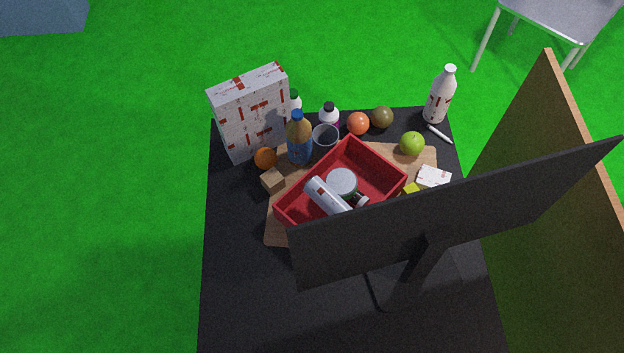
As the crow flies, the can @ (x=342, y=182) to the spot at (x=199, y=92) is 148 centimeters.
The depth of the can @ (x=342, y=182) is 112 centimeters.
The bottle @ (x=299, y=140) lies at roughly 111 centimeters from the camera.
The spot at (x=539, y=210) has a depth from the camera of 95 centimeters.
Comparing the ball @ (x=357, y=123) with the spot at (x=229, y=102), the nearer to the camera is the spot at (x=229, y=102).
